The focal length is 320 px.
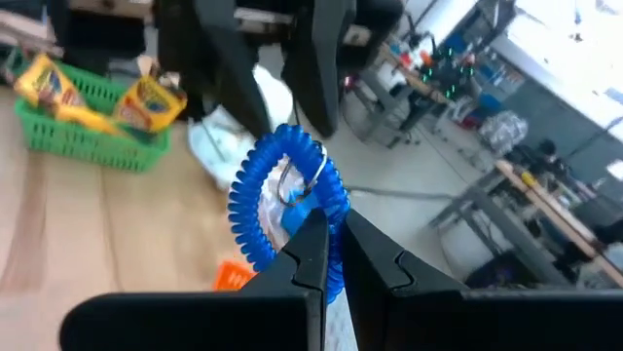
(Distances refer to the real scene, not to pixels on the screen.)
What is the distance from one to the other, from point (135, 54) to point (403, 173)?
3654 millimetres

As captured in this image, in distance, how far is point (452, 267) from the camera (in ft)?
8.880

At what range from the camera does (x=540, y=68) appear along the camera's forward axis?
4436 millimetres

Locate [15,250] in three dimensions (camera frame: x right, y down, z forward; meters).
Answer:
(-0.268, 0.069, 0.285)

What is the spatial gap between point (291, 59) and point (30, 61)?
0.341m

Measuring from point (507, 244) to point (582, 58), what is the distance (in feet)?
10.214

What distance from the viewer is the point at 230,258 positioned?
1.356 ft

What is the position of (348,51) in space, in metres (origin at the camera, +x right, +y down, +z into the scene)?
(0.027, -0.088, 0.228)

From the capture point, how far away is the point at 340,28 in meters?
0.174

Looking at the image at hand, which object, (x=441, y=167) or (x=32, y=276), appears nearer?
(x=32, y=276)

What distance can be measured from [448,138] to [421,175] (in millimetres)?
2070

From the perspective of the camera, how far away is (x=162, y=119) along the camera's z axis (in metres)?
0.423

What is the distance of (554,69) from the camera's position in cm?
433.0

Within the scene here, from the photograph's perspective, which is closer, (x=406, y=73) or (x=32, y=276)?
(x=32, y=276)

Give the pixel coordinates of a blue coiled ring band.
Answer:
[287, 195]

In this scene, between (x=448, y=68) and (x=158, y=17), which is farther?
(x=448, y=68)

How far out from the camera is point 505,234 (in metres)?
2.589

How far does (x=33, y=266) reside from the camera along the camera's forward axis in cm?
28.5
